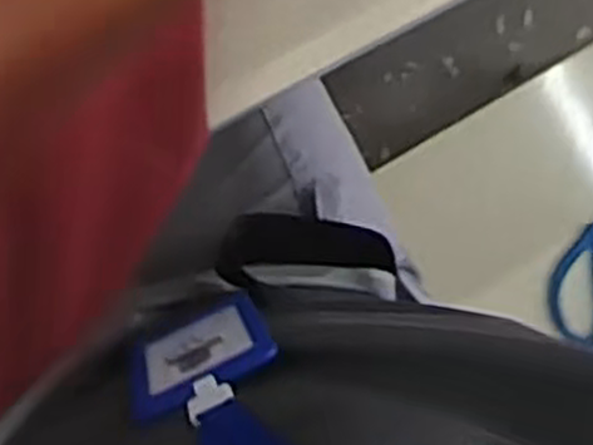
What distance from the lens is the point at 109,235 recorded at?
462 mm

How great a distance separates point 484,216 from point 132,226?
0.424 metres

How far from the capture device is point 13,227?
427mm

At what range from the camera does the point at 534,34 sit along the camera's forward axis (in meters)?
1.357

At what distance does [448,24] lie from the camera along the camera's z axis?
1310mm

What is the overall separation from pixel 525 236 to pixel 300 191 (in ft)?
0.841

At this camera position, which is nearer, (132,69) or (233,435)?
(233,435)

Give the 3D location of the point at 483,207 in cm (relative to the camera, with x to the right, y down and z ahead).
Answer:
(15.5, -1.2, 82.4)

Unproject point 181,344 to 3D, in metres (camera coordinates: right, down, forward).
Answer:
(-0.058, 0.061, 0.484)

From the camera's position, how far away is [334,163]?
0.697 metres

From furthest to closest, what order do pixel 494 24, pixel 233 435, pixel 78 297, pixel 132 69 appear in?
pixel 494 24, pixel 78 297, pixel 132 69, pixel 233 435

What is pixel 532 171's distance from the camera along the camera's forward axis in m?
0.826

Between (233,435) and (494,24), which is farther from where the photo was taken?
(494,24)

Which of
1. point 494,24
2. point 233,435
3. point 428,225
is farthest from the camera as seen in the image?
point 494,24

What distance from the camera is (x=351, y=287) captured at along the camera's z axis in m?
0.645

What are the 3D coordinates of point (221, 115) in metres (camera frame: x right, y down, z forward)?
(-0.037, -0.052, 0.471)

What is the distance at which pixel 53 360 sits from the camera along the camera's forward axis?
496 millimetres

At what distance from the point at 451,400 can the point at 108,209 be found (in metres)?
0.183

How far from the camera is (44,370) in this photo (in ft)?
1.624

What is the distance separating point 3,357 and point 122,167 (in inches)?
4.60

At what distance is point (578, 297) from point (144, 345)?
44.1 centimetres

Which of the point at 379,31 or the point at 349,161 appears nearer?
the point at 379,31

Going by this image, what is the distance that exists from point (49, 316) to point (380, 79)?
900 mm
